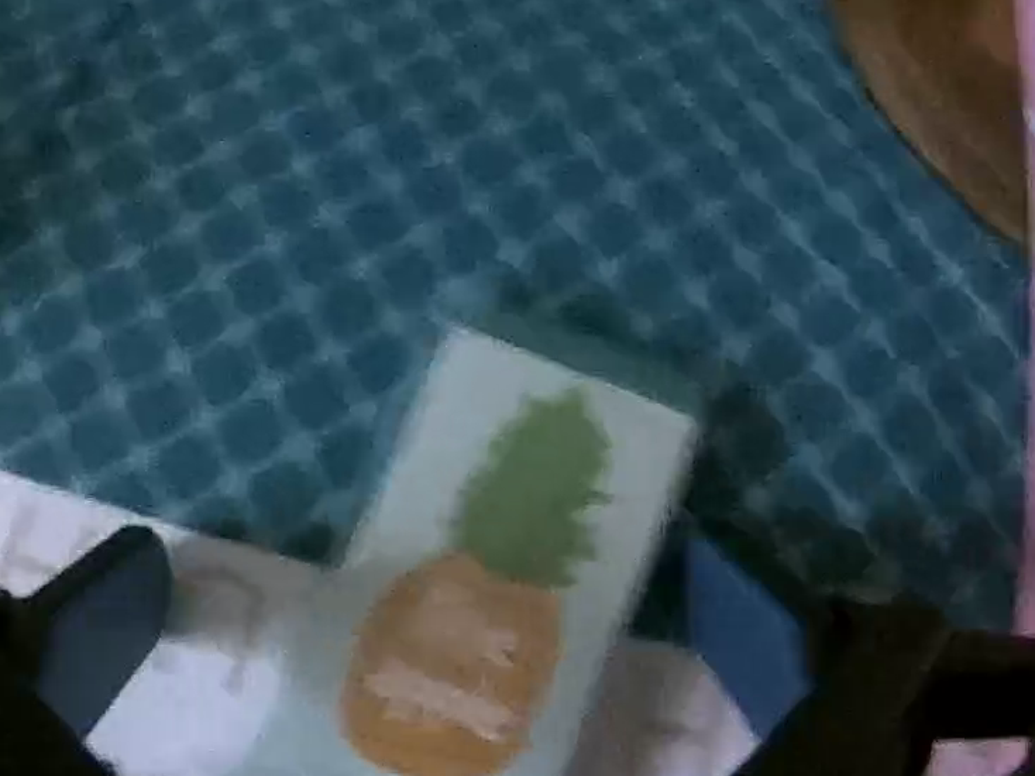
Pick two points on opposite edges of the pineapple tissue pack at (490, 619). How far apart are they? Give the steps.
Actual size ≈ 3.6 cm
Opposite edges: (343, 557), (600, 665)
Size in pixels = √((600 - 343)² + (665 - 557)²) = 279 px
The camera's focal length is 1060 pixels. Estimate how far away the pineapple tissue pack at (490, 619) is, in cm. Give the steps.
Depth = focal length · actual size / size in pixels = 1060 · 3.6 / 279 = 13.7 cm
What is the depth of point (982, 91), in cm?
18.2
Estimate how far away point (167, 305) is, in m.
0.16
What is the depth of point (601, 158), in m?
0.18
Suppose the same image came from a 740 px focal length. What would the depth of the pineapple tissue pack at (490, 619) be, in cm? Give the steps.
Depth = focal length · actual size / size in pixels = 740 · 3.6 / 279 = 9.5 cm
